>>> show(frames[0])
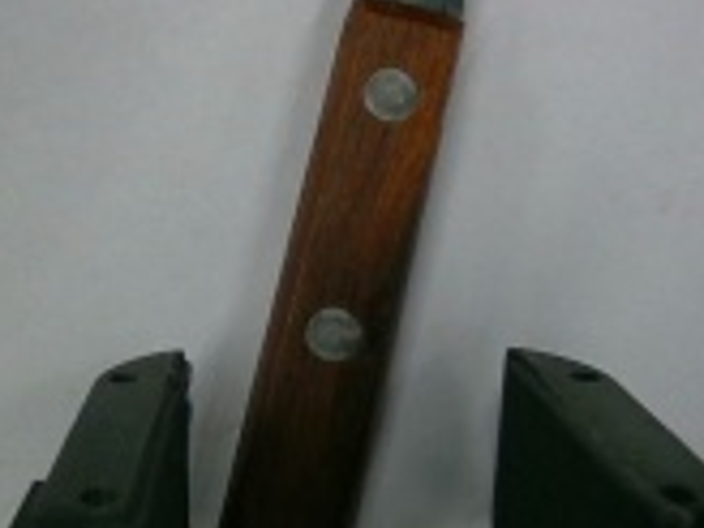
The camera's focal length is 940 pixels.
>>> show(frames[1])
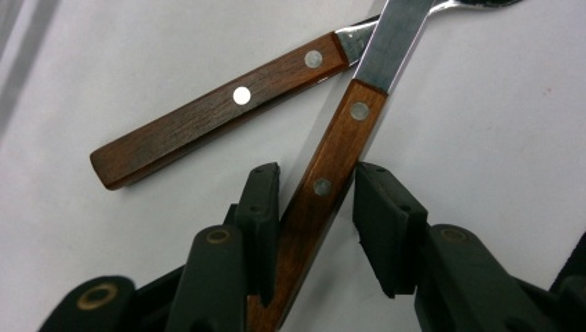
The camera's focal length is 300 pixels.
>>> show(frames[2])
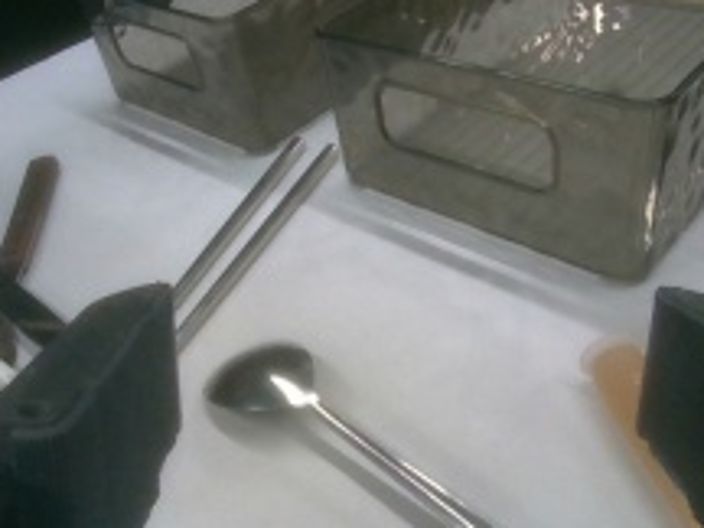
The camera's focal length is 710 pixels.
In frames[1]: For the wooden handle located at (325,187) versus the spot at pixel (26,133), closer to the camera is the wooden handle located at (325,187).
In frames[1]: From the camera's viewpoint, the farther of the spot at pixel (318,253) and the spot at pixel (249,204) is the spot at pixel (318,253).
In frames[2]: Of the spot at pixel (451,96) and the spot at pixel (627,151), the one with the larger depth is the spot at pixel (451,96).
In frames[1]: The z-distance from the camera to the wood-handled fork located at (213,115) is 10.4 cm.
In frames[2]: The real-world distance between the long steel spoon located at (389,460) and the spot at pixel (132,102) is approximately 31.9 cm.
